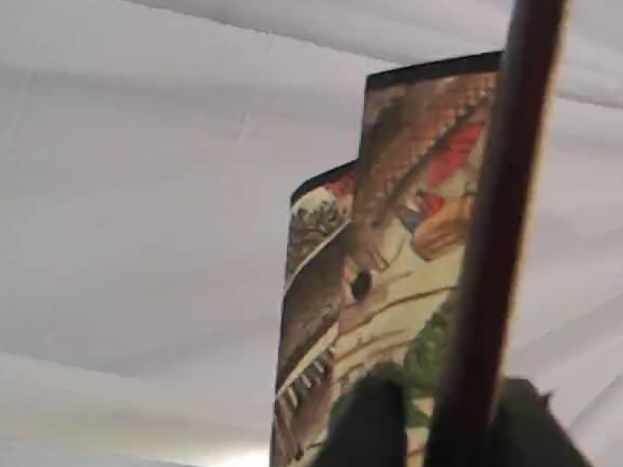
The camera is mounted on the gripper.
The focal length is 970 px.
what depth is the point at (308, 433) at
[meters]
Answer:
0.19
How far into the scene is the point at (115, 177), counting from the camera (meters)?
Answer:
1.23
How far does the camera sit from the point at (120, 63) (meters)?
Answer:
1.21
need distance the point at (165, 126) to the point at (308, 433)
[meters]
Answer:
1.06
What's the camera depth reading for the point at (143, 209) (meters)?
Answer:
1.23
